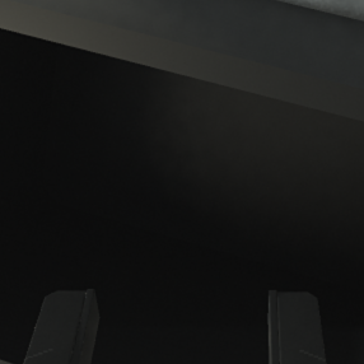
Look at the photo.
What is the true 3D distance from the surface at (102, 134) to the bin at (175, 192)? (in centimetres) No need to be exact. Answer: Just about 3cm.
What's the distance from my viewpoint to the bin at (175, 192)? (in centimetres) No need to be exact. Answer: Roughly 23cm from the viewpoint.
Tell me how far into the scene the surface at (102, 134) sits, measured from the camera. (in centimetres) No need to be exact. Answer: 23cm from the camera.
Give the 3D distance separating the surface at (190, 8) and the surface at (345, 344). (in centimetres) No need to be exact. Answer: My estimate is 10cm.
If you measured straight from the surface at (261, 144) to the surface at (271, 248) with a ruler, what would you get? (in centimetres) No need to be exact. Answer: Looks like 3cm.
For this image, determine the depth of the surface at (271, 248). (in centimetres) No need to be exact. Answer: It's 22cm away.
